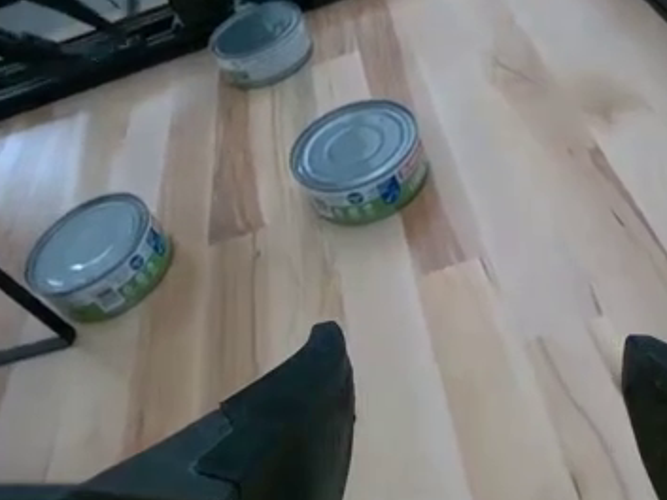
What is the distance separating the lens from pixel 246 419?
75 millimetres

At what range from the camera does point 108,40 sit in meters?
0.678

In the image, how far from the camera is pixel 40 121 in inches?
25.70

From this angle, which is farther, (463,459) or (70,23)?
(70,23)

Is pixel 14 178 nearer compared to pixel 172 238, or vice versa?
pixel 172 238

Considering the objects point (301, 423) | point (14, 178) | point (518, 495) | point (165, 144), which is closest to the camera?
point (301, 423)

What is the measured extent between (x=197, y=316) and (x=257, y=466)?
33.6 centimetres

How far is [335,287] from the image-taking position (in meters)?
0.366

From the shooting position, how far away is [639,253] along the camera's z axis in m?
0.301

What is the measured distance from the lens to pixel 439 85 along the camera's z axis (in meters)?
0.462

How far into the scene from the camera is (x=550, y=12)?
1.556 feet

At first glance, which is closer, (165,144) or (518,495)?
(518,495)

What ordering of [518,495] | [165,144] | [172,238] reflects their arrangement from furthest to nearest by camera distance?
[165,144] → [172,238] → [518,495]

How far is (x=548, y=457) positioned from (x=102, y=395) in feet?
0.840

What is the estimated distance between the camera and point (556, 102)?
1.317 ft

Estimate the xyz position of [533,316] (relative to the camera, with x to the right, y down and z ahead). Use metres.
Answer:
(0.102, 0.034, 0.302)

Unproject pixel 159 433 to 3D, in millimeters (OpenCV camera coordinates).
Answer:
(-90, 98, 345)

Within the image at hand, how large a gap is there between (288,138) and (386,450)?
0.901 ft

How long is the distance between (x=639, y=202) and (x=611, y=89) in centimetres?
10.8

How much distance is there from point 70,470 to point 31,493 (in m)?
0.350

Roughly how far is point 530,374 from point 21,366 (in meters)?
0.319

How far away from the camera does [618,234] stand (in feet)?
1.027

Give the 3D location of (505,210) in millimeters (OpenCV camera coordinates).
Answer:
(103, -24, 356)
